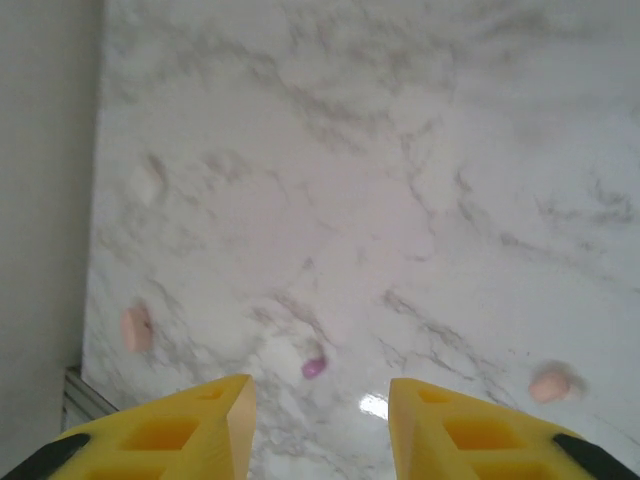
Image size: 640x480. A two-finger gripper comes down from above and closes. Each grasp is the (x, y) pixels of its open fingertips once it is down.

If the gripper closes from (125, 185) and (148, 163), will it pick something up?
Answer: No

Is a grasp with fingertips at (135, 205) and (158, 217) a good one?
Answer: No

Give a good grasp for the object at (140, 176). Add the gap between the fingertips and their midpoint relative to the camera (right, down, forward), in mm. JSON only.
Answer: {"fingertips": [[147, 212], [154, 156]], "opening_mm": 74, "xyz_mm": [-221, -76, 515]}

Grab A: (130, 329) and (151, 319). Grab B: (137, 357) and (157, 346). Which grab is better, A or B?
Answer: A

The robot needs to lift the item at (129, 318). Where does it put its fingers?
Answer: [[134, 301], [145, 359]]

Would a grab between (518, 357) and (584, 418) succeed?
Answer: Yes

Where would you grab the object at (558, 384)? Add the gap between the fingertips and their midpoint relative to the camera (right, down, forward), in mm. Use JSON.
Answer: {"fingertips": [[526, 361], [575, 413]], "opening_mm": 36, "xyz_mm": [139, 87, 237]}

